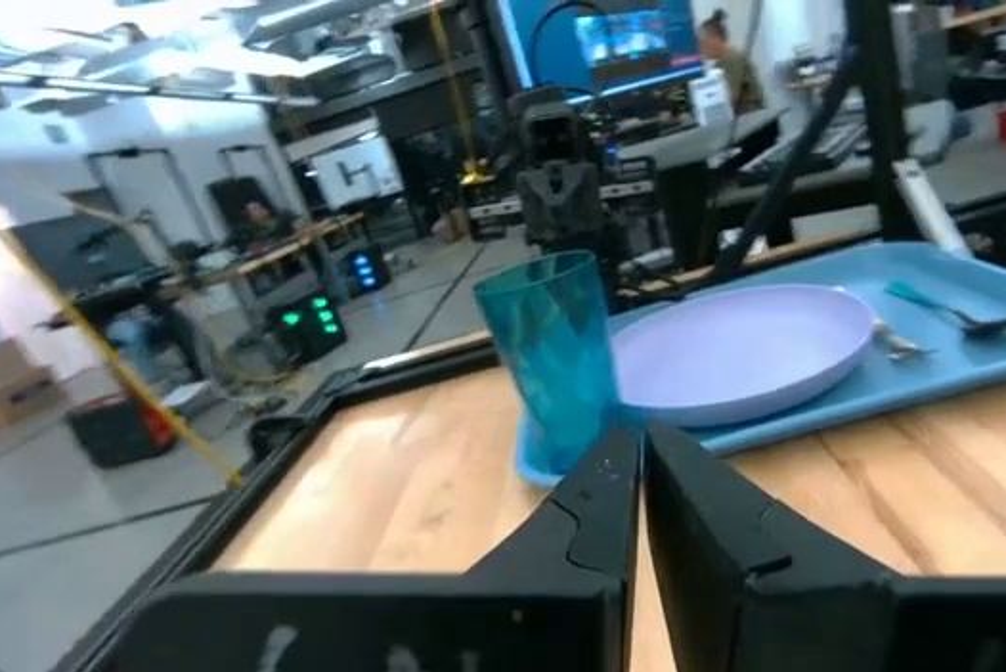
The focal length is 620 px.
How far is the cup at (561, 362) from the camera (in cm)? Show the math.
Actual size ≈ 7.1 cm
Edge pixels: (514, 378), (610, 347)
Size in the image = √((610 − 514)² + (378 − 347)²) = 101 px
Depth = focal length × actual size ÷ size in the image = 620 × 7.1 ÷ 101 = 43.6 cm
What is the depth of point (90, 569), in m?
2.507
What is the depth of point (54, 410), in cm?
525.7
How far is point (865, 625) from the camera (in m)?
0.038
